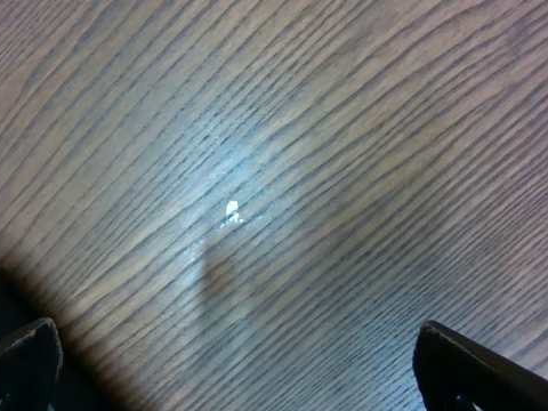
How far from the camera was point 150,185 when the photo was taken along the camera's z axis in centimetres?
20.0

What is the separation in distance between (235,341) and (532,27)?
0.218m

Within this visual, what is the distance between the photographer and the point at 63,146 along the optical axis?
0.662 ft

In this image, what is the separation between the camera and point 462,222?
0.195 meters

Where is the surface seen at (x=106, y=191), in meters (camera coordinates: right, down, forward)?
(-0.095, -0.008, 0.201)

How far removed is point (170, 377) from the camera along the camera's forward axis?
0.200 meters

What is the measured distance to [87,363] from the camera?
201mm

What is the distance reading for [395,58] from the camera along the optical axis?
0.642 ft

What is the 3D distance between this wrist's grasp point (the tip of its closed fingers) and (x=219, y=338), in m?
0.113

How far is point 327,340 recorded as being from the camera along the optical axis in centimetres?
19.7

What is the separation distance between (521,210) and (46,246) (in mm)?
254

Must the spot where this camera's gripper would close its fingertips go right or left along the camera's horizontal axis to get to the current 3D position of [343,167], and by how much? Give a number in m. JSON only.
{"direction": "right", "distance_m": 0.045}

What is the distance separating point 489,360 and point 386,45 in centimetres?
16.6

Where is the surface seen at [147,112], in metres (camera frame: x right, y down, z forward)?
(-0.071, -0.052, 0.200)

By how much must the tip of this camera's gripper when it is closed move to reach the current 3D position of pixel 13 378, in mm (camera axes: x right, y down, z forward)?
(-44, 1, -23)

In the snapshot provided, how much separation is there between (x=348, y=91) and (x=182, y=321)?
152 mm

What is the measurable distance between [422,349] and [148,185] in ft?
0.513

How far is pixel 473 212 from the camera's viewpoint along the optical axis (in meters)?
0.195

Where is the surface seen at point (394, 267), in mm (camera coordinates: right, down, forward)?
(61, 32, 196)

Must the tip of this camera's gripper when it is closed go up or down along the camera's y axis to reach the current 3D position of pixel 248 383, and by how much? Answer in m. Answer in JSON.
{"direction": "down", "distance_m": 0.061}

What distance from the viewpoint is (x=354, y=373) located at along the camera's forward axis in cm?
19.7

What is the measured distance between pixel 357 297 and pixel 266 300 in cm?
4.7
